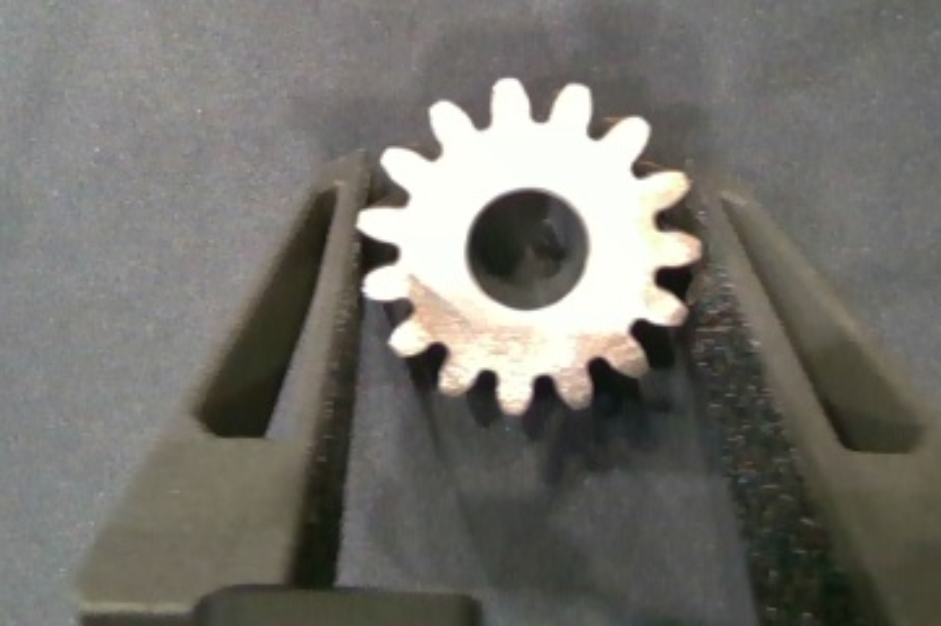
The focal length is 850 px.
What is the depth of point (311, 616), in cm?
6.1
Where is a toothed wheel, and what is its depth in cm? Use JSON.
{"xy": [535, 246], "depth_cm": 12.5}
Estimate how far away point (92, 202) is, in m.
0.135
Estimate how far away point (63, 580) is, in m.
0.142
